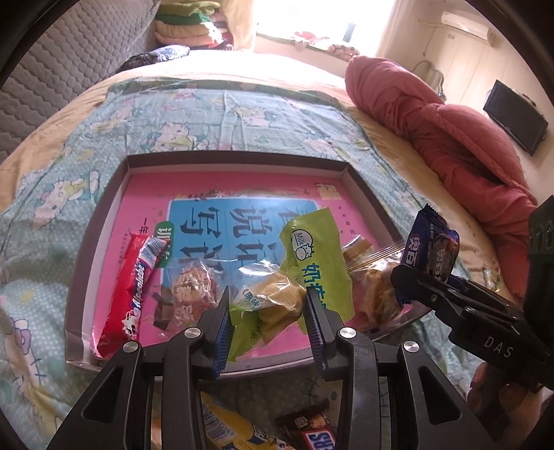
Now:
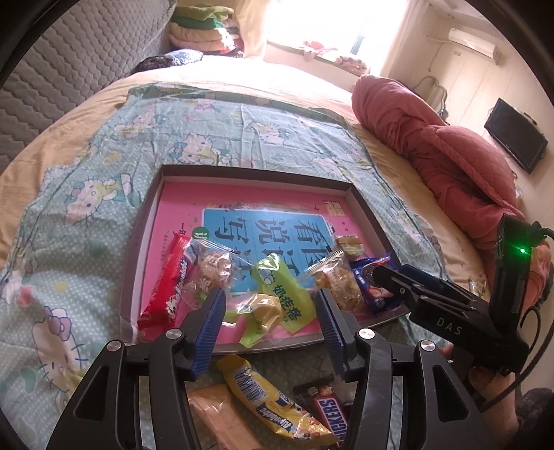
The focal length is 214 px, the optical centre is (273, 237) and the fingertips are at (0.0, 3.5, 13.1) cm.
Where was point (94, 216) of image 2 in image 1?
[57, 219]
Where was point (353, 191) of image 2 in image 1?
[350, 172]
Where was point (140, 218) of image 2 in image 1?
[95, 215]
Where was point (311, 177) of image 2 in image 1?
[300, 156]
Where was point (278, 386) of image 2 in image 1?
[254, 418]
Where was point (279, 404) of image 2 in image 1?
[252, 442]
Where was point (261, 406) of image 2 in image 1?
[228, 446]
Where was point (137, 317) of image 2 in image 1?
[90, 329]
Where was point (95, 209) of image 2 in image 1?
[59, 211]
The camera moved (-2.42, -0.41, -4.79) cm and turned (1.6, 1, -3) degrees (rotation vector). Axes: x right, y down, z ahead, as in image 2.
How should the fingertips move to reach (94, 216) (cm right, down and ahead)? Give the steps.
In image 1: (57, 219)
Lens distortion: too large to triangulate
Depth ≈ 18.7 cm
Right of the camera ≈ -21.2 cm
Down from the camera ≈ -2.4 cm
Offset = (right, down, depth) − fingertips = (-21.2, -2.4, 18.7) − (0.0, 3.5, 13.1) = (-21.2, -5.9, 5.6) cm
Would the fingertips close on that exact spot? no
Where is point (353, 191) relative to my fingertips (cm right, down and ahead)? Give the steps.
In image 1: (350, 172)
Lens distortion: small
With the camera's turn undone = (350, 172) rotated by (-1.6, -1, 3) degrees = (348, 183)
Parallax in y = 183 − 191 = -8 px, too small to triangulate
Depth ≈ 33.3 cm
Right of the camera ≈ 13.4 cm
Down from the camera ≈ -7.6 cm
Offset = (right, down, depth) − fingertips = (13.4, -7.6, 33.3) − (0.0, 3.5, 13.1) = (13.4, -11.1, 20.2) cm
Would the fingertips close on that exact spot? no
